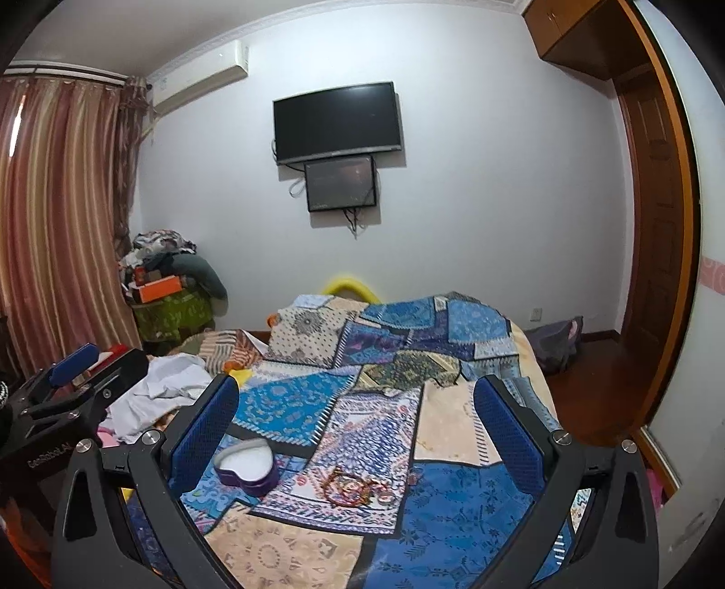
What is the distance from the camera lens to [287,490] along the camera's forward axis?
0.941ft

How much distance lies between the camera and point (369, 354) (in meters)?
0.824

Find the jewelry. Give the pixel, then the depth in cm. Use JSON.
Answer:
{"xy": [358, 488], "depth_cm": 28.5}

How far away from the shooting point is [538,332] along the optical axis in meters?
1.467

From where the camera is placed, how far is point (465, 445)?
0.343m

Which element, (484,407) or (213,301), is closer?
(484,407)

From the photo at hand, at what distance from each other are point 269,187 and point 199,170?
1.992 feet

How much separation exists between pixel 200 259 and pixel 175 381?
3.322 feet

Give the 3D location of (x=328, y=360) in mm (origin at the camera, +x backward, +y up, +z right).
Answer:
(-779, -172, -69)

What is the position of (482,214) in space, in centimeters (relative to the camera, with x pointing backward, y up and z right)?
(-145.2, 49.2, 75.4)

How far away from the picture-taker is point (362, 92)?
1274 millimetres

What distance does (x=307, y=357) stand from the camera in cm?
77.9

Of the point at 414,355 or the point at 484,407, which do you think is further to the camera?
the point at 414,355

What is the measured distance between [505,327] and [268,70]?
200.0 cm

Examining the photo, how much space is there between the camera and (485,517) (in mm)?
207

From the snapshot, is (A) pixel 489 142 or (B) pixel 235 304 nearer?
(A) pixel 489 142

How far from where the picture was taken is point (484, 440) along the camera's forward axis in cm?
35.1

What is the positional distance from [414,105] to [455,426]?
1.629 m

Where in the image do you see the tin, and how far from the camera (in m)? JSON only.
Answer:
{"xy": [248, 465], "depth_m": 0.334}
